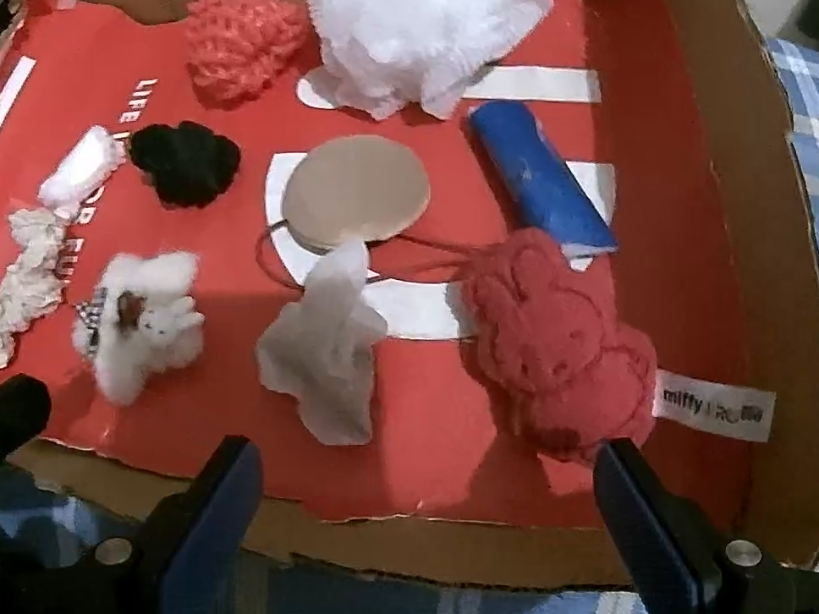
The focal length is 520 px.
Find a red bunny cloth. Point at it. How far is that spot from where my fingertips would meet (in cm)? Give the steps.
Where the fingertips would meet: at (428, 450), depth ≈ 12.9 cm
Red bunny cloth: at (577, 372), depth ≈ 13.2 cm
Ahead = object depth - fingertip depth = 13.2 - 12.9 = 0.3 cm
Right of the fingertips ≈ 3.9 cm
Down from the fingertips ≈ -1.9 cm
Total distance = √(ahead² + right² + down²) = √(0.3² + 3.9² + (-1.9)²) = 4.3 cm
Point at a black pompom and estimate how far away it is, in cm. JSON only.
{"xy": [186, 162], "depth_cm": 18.1}
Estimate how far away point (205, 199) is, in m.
0.198
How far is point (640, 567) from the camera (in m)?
0.083
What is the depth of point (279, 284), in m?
0.187
